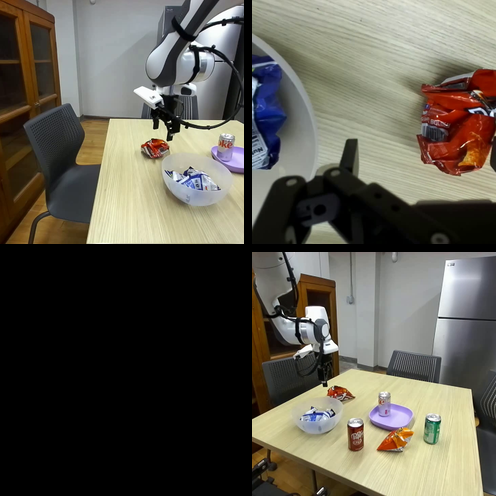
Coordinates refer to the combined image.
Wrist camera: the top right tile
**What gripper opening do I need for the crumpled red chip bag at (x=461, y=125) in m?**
Best guess: 0.077m.

